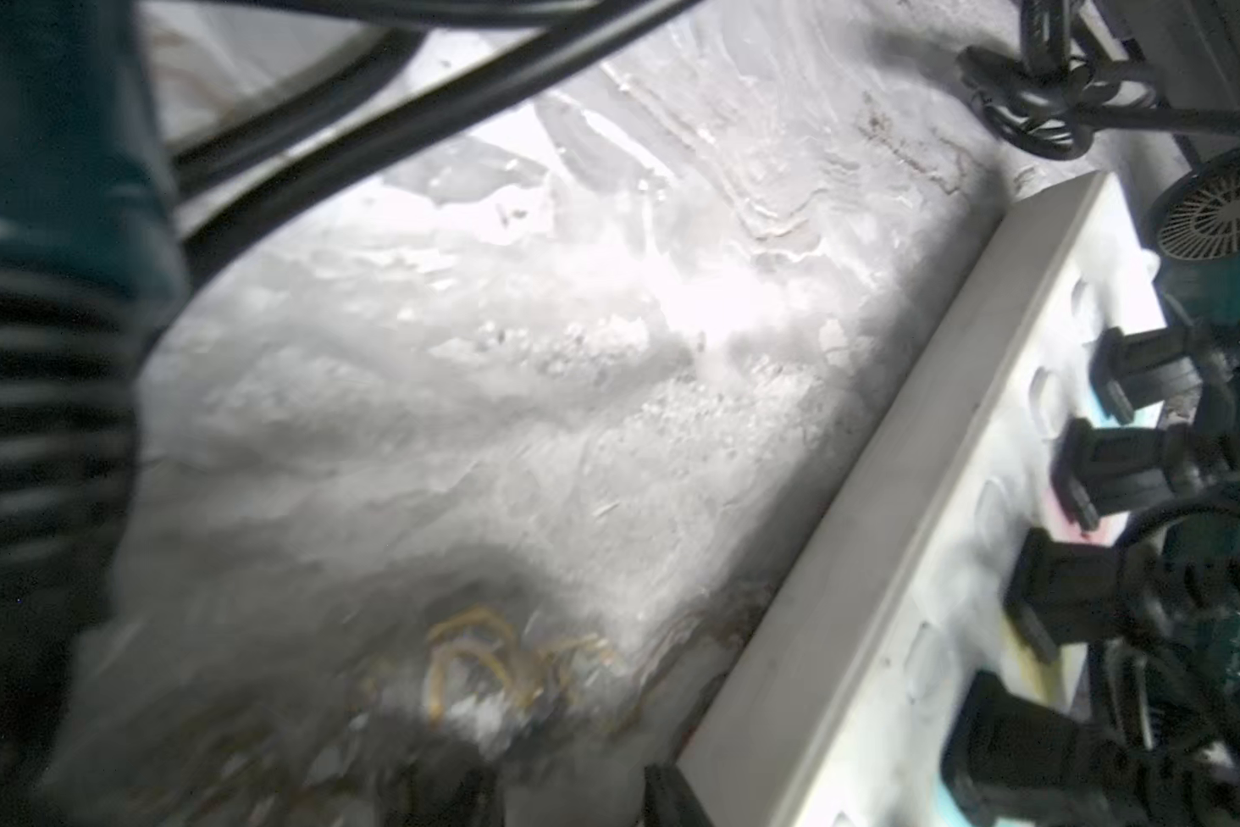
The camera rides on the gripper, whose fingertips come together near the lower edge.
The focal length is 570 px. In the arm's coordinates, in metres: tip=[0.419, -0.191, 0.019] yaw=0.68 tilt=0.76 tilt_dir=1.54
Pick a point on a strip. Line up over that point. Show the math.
Strip: pixel (875, 564)
Going straight down, the gripper lands at: (551, 783)
Error right in the image ≈ 0.067 m
Error up in the image ≈ 0.036 m
Image right, in the arm's axes = (cos(yaw), sin(yaw)) = (cos(0.68), sin(0.68)) = (0.778, 0.629)
Image up, in the arm's axes = (-sin(yaw), cos(yaw)) = (-0.629, 0.778)
Move = error right × image right + error up × image up = 0.067 × (0.778, 0.629) + 0.036 × (-0.629, 0.778) = (0.029, 0.070) m
Target = tip + move = (0.419, -0.191) + (0.029, 0.070) = (0.448, -0.121) m
Distance to move = √(0.029² + 0.070²) = 0.076 m
Already lined up (within 0.02 m)? 0.076 ≥ 0.02, so no
